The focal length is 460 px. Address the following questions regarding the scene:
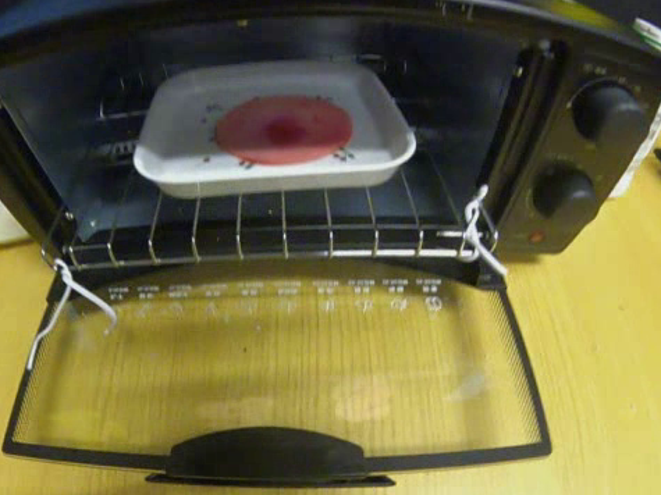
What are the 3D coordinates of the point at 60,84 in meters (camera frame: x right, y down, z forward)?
(-0.156, -0.127, 0.231)

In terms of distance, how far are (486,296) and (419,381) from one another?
0.080 metres

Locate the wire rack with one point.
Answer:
[267, 224]

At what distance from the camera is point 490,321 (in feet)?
0.869

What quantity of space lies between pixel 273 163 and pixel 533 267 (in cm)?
19.1

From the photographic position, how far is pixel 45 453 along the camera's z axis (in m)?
0.190

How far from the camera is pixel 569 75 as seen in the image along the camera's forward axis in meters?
0.169

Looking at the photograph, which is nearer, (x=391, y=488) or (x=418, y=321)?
(x=391, y=488)

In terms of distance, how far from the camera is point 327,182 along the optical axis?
0.783ft

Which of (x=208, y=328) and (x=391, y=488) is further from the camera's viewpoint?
(x=208, y=328)

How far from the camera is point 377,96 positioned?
0.916 feet

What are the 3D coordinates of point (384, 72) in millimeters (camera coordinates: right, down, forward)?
(50, -170, 357)

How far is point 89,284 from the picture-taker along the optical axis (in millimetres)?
245

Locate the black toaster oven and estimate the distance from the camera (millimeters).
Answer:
(309, 118), 271 millimeters

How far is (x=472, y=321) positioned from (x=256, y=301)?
0.130 metres

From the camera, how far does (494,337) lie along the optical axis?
0.258 metres

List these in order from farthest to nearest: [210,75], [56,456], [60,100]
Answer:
1. [210,75]
2. [60,100]
3. [56,456]

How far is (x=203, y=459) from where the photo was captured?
17.2 cm

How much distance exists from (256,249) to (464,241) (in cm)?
10.9
